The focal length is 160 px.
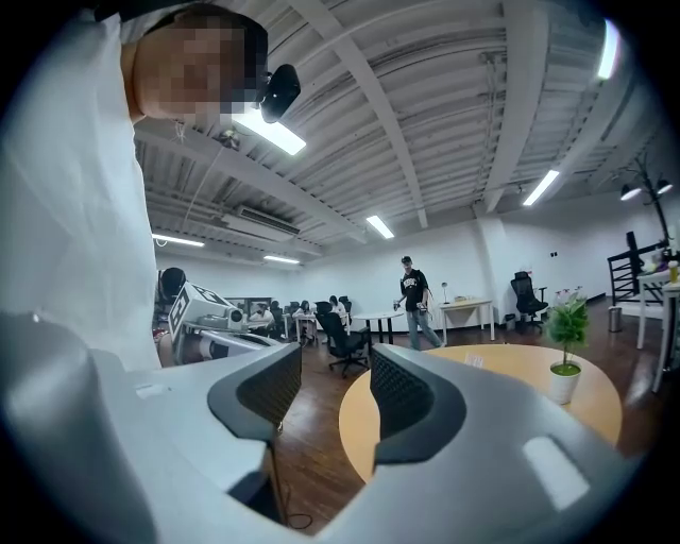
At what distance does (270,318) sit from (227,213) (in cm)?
238.2

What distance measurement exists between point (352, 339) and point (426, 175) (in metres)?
3.056

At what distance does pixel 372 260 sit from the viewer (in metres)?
4.765

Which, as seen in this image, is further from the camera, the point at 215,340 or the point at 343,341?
the point at 343,341

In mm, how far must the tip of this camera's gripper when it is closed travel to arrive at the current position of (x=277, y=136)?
1578

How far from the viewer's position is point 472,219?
3289 mm

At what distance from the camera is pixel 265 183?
79.99 inches

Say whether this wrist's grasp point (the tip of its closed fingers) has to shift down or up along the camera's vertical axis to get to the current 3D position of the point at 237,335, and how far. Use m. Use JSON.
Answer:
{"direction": "down", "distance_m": 0.052}

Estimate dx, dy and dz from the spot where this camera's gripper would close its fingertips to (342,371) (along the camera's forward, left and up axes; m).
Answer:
(1.973, -0.063, -1.489)

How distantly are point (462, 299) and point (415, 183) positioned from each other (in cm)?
288.2

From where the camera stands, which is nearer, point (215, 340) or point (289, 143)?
point (215, 340)

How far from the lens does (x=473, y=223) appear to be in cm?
327.6

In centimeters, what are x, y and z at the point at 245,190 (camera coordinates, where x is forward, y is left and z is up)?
(245.5, 163.6, 131.5)

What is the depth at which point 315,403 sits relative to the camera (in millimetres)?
1494

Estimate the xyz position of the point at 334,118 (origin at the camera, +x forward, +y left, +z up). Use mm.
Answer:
(1431, 51, 1652)

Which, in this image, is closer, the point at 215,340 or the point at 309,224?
the point at 215,340

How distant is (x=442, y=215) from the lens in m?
3.725

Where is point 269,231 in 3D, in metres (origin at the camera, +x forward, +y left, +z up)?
(3.365, 1.542, 0.759)

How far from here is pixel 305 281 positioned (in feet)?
20.194

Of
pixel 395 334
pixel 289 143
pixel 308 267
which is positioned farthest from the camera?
pixel 308 267

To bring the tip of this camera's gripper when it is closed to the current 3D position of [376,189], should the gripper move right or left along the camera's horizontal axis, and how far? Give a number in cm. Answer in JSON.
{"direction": "right", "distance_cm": 73.4}

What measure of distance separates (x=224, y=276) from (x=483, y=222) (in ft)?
24.222

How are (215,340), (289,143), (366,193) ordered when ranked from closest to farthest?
(215,340), (289,143), (366,193)

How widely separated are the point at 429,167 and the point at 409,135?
82.4 centimetres

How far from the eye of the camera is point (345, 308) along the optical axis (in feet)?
15.621

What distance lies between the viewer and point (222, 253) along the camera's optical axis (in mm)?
4020

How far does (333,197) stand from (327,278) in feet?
10.383
